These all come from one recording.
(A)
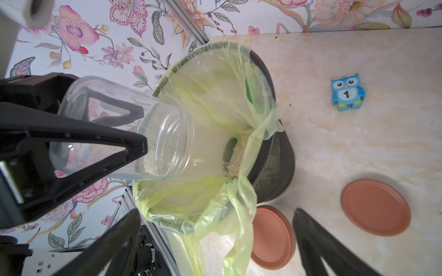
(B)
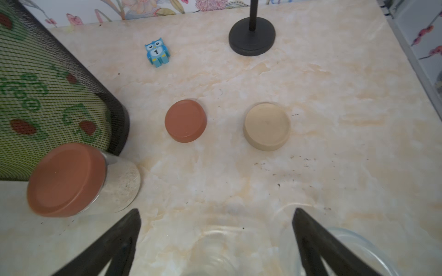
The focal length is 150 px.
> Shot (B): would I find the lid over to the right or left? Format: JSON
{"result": "left"}
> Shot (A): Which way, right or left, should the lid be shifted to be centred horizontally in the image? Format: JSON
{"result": "left"}
